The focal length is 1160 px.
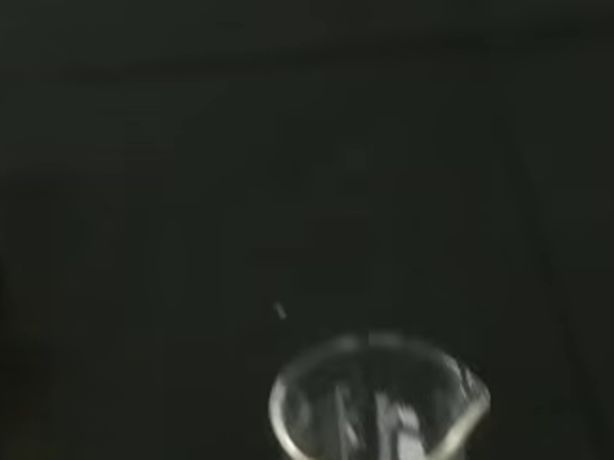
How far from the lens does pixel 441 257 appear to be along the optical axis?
55.6 centimetres

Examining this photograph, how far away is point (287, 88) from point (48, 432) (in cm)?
24.3

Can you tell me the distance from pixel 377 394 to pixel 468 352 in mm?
98

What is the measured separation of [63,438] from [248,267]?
12.0 centimetres

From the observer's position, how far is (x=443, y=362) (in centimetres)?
40.6

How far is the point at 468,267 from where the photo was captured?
1.804ft

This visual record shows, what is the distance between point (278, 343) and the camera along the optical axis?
20.70 inches

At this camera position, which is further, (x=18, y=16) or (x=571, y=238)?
(x=18, y=16)

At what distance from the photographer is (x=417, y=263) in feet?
1.817

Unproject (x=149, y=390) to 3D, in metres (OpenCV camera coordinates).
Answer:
(-0.069, 0.071, 0.512)

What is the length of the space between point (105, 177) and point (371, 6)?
0.197 meters

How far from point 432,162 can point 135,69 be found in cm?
18.2

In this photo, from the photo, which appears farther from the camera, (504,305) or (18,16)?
(18,16)

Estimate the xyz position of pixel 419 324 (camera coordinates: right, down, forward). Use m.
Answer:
(0.051, 0.043, 0.528)

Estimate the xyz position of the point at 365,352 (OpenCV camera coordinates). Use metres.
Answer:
(0.021, 0.045, 0.421)

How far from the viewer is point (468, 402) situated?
39.6 cm

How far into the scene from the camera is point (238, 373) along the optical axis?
51.5 cm

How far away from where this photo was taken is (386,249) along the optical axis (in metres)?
0.561

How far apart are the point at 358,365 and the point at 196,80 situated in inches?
11.04

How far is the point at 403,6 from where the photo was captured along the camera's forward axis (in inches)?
27.29
